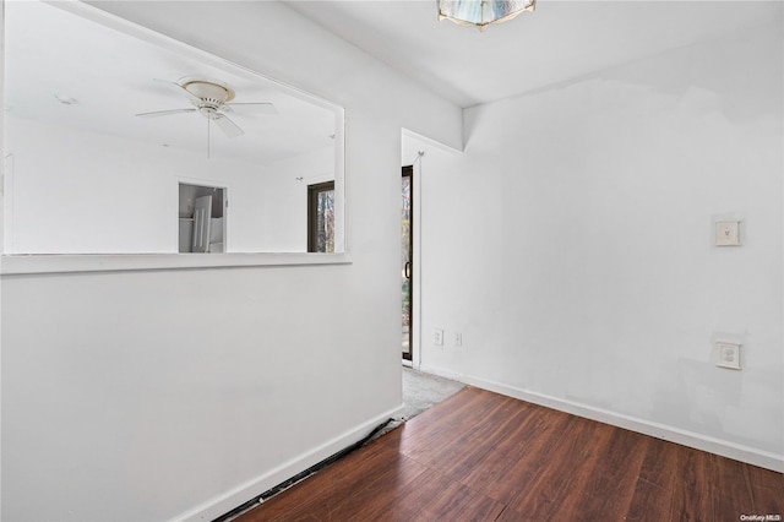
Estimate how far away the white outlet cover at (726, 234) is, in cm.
204.1
